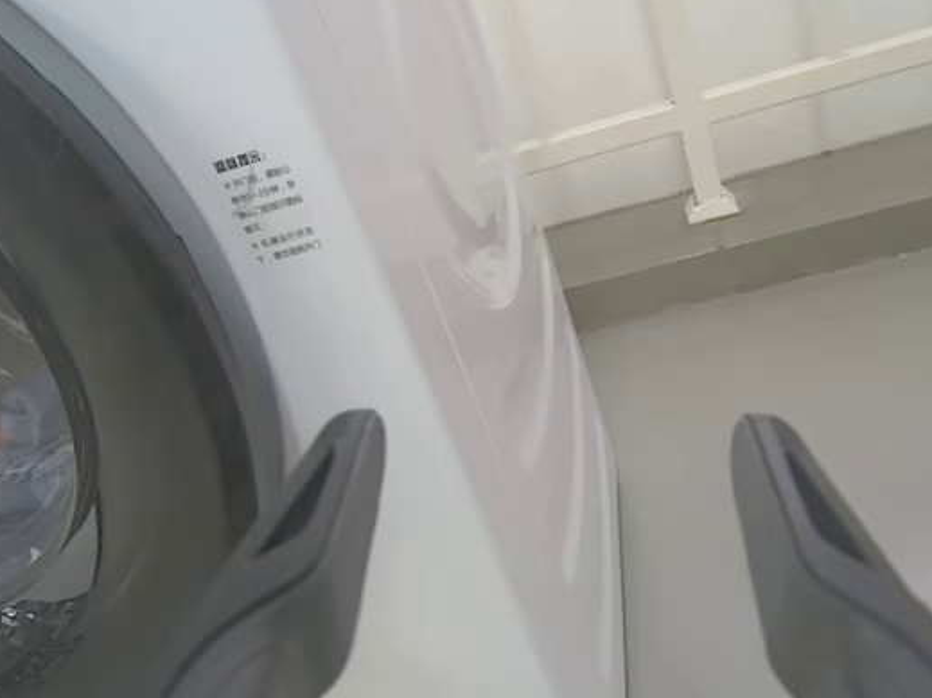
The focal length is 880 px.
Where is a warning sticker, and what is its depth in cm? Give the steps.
Location: (257, 176)
Endpoints: (246, 149), (290, 259)
Size in the image = sqrt((290 - 246)**2 + (259 - 149)**2) = 118 px
Real size ~ 4.7 cm
Depth = focal length * real size / size in the image = 880 * 4.7 / 118 = 35.1 cm
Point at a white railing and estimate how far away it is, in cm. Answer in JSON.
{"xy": [753, 95], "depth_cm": 122.5}
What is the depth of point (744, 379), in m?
1.045
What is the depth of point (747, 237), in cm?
120.5
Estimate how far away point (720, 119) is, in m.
1.248
